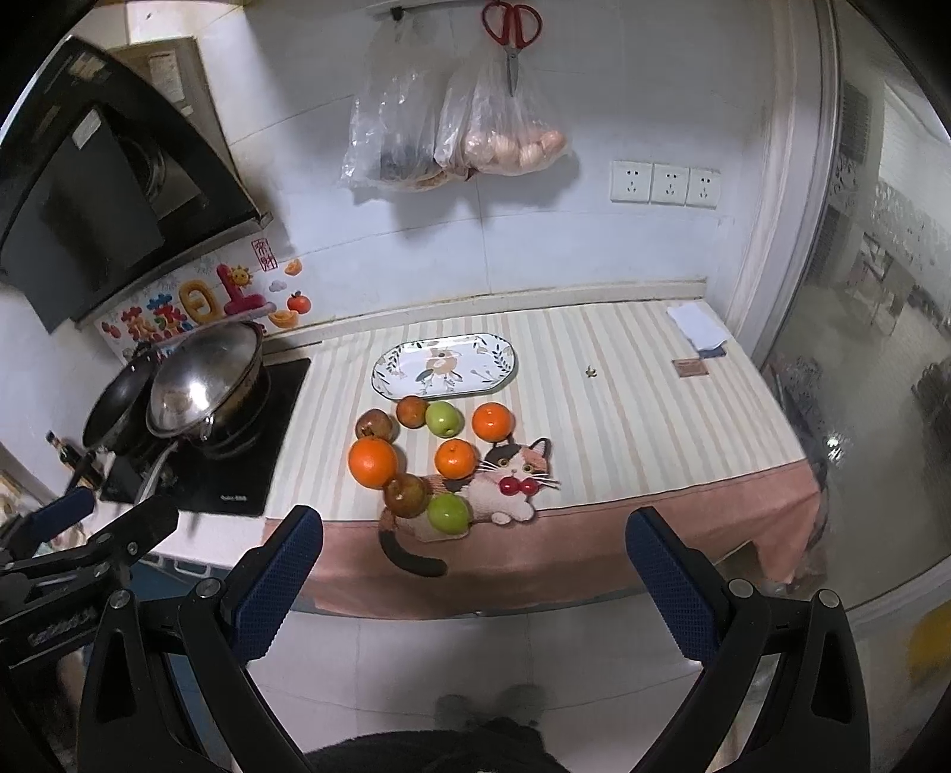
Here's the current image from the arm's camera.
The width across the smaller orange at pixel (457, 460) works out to 64 mm.
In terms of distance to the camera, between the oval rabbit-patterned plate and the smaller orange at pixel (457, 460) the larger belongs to the oval rabbit-patterned plate.
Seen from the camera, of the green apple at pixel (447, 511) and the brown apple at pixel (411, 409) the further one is the brown apple.
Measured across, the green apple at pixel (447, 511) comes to 58 mm.
